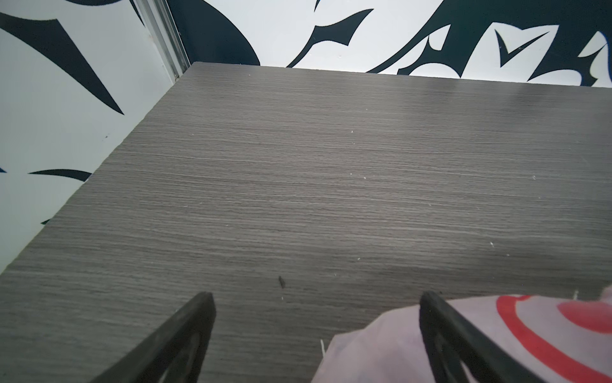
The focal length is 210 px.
> Estimate the distance between the camera and point [253, 85]. Answer in inches. No need to be exact.
14 inches.
> From this vantage point, how far off is point [288, 336]? Answer in inches. No need to be exact.
5 inches.
> I'd like the distance from the camera to point [214, 265]. Answer in inches. No need to be exact.
7 inches.
> How far off is point [493, 297] from whoever took this picture? Answer in inches. No need to be exact.
6 inches.
> Quick one: depth of point [343, 162]? Answer in inches. No need to be exact.
9 inches.
> What distance is point [252, 311] from the camera at? Answer in inches. No need to be exact.
6 inches.
